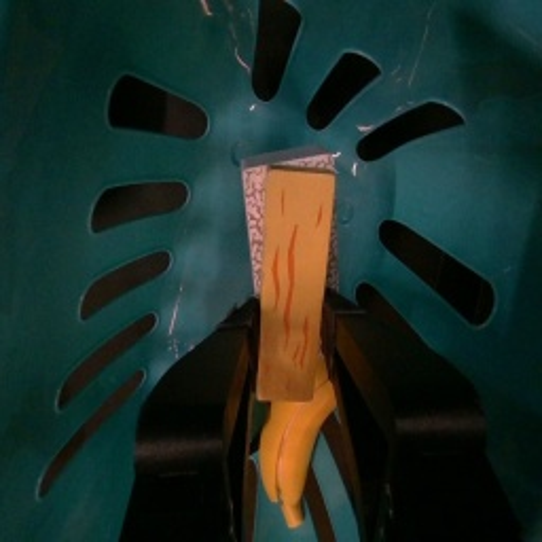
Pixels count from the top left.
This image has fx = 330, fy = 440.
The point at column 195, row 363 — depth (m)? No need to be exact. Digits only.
0.09
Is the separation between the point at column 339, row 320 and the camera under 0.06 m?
no
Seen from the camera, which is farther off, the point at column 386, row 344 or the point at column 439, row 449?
point at column 386, row 344
